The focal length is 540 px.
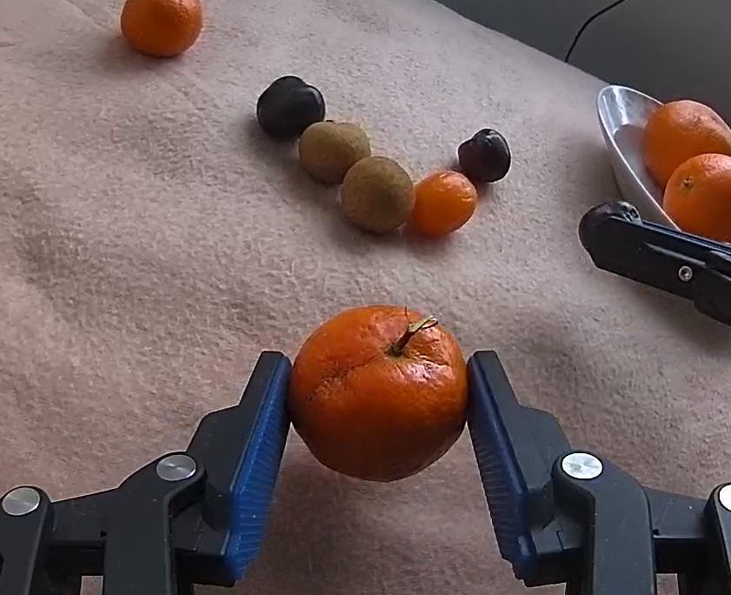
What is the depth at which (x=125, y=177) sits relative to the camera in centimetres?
16.5

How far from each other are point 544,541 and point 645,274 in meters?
0.124

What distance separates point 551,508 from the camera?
7.4 centimetres

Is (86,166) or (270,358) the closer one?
(270,358)

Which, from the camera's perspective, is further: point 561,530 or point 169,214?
point 169,214

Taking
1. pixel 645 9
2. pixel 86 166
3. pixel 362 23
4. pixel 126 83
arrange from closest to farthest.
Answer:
pixel 86 166, pixel 126 83, pixel 362 23, pixel 645 9

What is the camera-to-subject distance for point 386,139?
9.04 inches

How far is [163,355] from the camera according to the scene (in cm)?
13.6

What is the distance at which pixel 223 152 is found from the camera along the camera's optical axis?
187mm

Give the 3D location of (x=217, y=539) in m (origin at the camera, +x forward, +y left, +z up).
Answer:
(0.071, 0.022, -0.036)

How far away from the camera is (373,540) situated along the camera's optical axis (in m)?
0.128

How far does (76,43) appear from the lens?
0.188 m

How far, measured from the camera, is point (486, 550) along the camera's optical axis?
0.445 feet

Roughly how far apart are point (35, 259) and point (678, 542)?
16.4 centimetres

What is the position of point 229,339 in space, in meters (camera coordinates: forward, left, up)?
(0.148, 0.038, -0.012)

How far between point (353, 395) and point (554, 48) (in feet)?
1.742

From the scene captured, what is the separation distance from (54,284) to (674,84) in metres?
0.663

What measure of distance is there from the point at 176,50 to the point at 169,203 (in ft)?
0.281

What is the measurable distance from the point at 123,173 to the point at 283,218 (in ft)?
0.192

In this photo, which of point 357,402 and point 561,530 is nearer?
point 561,530

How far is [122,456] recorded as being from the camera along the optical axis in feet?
0.380

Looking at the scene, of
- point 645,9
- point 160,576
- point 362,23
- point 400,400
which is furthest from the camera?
point 645,9

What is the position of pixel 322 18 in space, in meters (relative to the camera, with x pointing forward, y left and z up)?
(0.273, 0.026, 0.157)
